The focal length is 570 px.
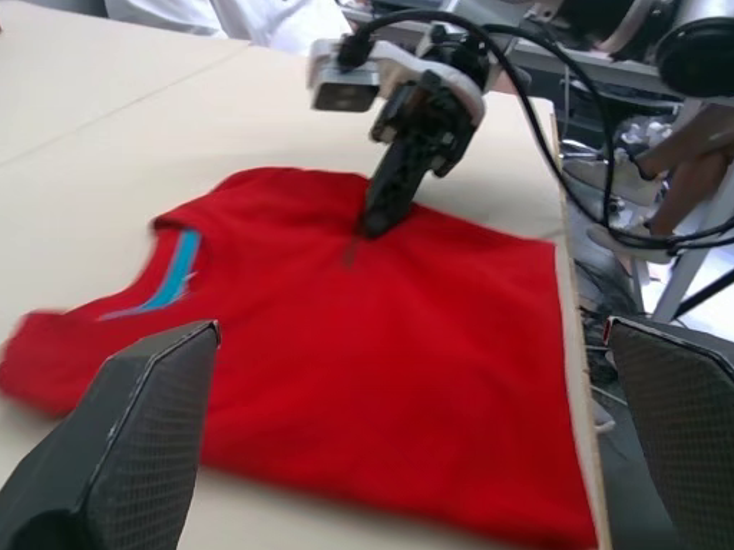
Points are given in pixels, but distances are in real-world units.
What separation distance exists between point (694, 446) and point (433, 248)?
0.264 m

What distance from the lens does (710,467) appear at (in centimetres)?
7.3

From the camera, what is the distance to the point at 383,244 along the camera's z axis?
1.111 feet

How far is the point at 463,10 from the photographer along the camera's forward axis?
1.130ft

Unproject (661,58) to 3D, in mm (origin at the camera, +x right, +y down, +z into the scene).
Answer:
(173, -128, 336)

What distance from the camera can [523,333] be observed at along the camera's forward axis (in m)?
0.276

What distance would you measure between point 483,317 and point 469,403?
0.064 m

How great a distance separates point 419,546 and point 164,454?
0.444 ft

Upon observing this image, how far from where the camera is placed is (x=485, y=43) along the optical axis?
1.120 feet

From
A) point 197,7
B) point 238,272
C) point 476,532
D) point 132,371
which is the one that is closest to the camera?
point 132,371

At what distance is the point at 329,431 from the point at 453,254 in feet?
0.525

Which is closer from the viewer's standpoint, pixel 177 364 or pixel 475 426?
pixel 177 364

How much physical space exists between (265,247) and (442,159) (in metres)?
0.130

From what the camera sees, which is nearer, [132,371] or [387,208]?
[132,371]

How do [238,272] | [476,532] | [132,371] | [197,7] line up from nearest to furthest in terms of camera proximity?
1. [132,371]
2. [476,532]
3. [238,272]
4. [197,7]

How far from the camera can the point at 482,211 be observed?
0.404 metres

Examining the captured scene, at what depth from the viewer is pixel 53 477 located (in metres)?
0.056

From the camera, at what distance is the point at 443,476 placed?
0.649 feet

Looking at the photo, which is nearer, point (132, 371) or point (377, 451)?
point (132, 371)

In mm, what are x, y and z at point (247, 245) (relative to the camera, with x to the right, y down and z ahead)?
(-68, -16, 314)

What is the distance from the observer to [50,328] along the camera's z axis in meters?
0.241

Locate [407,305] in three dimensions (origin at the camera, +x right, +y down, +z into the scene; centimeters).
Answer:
(2.0, 1.6, 28.6)

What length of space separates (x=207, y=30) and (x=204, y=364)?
2.985 feet
